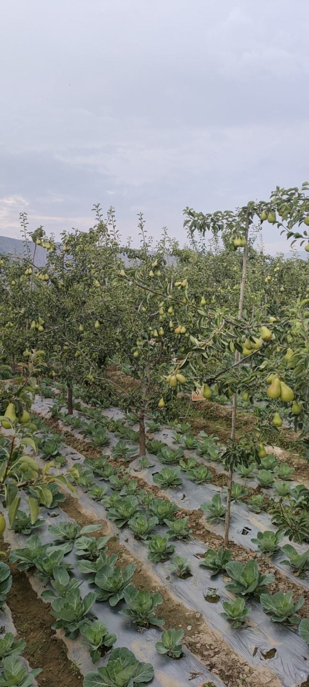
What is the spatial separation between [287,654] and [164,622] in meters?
0.84

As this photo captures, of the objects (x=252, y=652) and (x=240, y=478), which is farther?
(x=240, y=478)

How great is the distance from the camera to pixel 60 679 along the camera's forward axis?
2.53 m

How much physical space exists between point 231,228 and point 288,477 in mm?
3222

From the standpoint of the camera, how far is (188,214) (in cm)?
324

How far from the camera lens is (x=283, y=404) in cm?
222

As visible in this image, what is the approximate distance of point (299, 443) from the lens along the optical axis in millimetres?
5855

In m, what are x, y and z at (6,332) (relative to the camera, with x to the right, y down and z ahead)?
(-2.16, -0.17, 5.80)

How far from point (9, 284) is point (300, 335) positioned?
585 cm

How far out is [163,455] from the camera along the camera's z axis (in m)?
5.31

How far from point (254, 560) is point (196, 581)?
537 millimetres

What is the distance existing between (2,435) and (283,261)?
9.38 m

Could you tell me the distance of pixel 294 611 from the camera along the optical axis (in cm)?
275

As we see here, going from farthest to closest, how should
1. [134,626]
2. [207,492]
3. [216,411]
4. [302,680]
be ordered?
[216,411] → [207,492] → [134,626] → [302,680]

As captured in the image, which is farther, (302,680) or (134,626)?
(134,626)

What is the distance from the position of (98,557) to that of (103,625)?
90cm

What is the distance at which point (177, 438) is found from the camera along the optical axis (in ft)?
18.8

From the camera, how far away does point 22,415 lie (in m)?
1.60

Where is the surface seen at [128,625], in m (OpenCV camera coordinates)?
(-0.19, 2.02, 2.85)

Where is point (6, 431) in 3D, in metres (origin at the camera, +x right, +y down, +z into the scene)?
(-2.45, 1.45, 6.55)

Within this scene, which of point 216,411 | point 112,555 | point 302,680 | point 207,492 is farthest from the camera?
point 216,411

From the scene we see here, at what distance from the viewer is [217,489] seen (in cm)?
461
